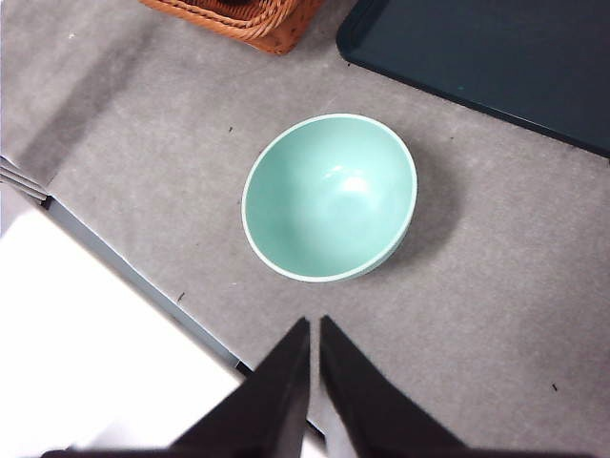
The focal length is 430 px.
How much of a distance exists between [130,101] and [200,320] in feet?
0.851

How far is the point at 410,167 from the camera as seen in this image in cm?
25.5

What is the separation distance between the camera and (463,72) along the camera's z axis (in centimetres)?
33.6

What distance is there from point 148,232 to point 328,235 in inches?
6.88

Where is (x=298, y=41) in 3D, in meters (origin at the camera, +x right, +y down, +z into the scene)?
(-0.013, -0.176, 0.408)

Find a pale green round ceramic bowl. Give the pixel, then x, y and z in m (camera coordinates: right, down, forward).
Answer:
[331,197], at (0.014, -0.023, 0.333)

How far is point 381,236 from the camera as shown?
12.00 inches

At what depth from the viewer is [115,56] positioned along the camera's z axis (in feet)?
1.613

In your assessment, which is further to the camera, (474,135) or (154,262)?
(154,262)

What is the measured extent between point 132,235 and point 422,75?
0.288 meters

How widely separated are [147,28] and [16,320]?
0.337 meters

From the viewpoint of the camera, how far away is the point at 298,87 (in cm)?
39.0

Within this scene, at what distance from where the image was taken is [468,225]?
11.83 inches

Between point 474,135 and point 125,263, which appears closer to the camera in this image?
point 474,135

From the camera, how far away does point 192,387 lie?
32.7 cm

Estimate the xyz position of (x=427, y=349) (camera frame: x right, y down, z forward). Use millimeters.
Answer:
(75, 80, 282)

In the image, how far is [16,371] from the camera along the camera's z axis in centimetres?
38.7

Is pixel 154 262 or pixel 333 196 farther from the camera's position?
pixel 154 262
